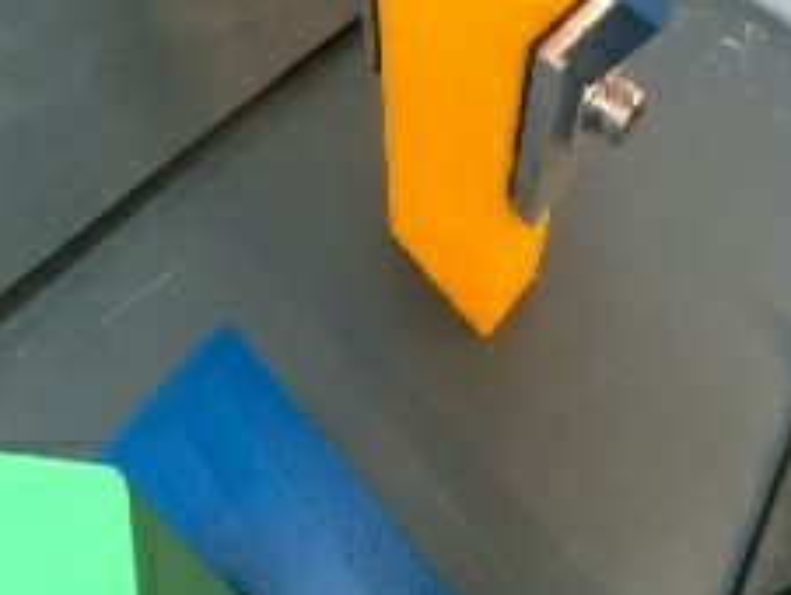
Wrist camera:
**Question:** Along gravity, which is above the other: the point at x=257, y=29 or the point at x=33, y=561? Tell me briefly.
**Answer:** Of the point at x=257, y=29 and the point at x=33, y=561, the point at x=33, y=561 is higher.

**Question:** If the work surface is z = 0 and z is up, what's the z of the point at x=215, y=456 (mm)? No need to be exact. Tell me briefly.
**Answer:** The point at x=215, y=456 is 50 mm above the work surface.

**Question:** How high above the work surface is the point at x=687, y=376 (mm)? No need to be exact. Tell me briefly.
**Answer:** Measured up from the work surface, the point at x=687, y=376 is at 0 mm.

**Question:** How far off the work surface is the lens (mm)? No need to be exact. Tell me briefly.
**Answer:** The lens's height over the work surface is 161 mm.

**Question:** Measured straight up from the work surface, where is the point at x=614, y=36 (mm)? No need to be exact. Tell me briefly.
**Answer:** Measured up from the work surface, the point at x=614, y=36 is at 96 mm.

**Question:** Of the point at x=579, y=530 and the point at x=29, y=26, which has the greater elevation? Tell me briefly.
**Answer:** The one that's higher is the point at x=29, y=26.

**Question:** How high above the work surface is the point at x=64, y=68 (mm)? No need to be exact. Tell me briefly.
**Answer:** Relative to the work surface, the height of the point at x=64, y=68 is 38 mm.

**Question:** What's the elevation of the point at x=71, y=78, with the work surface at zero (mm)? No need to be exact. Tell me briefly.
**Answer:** Measured up from the work surface, the point at x=71, y=78 is at 35 mm.

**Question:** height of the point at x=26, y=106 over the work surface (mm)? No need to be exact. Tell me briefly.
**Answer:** Measured up from the work surface, the point at x=26, y=106 is at 36 mm.

